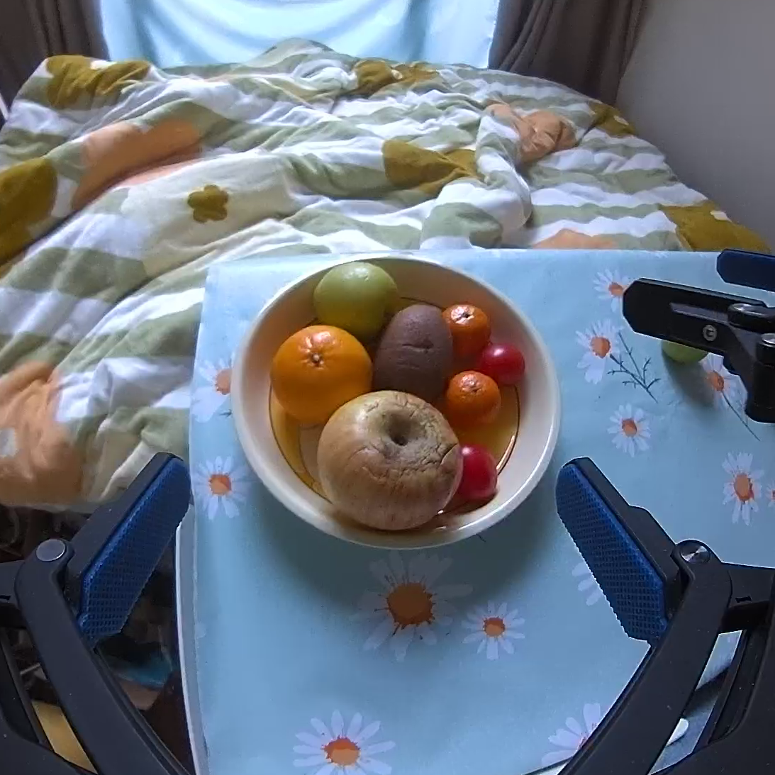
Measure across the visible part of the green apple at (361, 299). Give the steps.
Actual size ≈ 5.0 cm
Opposite edges: (319, 282), (392, 312)
Size in pixels = √((392 - 319)² + (312 - 282)²) = 79 px
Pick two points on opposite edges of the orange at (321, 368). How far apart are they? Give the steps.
Actual size ≈ 5.6 cm
Opposite edges: (278, 400), (359, 342)
Size in pixels = √((359 - 278)² + (400 - 342)²) = 100 px
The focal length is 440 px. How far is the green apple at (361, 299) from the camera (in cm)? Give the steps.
Distance = focal length · actual size / size in pixels = 440 · 5.0 / 79 = 27.8 cm
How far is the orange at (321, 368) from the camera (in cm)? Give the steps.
Distance = focal length · actual size / size in pixels = 440 · 5.6 / 100 = 24.6 cm
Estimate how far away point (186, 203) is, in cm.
60.9
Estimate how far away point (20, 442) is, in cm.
41.5
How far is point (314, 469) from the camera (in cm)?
24.7
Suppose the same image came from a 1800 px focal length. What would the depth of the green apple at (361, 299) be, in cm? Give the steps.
Distance = focal length · actual size / size in pixels = 1800 · 5.0 / 79 = 113.9 cm
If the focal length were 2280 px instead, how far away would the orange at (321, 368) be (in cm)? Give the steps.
Distance = focal length · actual size / size in pixels = 2280 · 5.6 / 100 = 127.7 cm
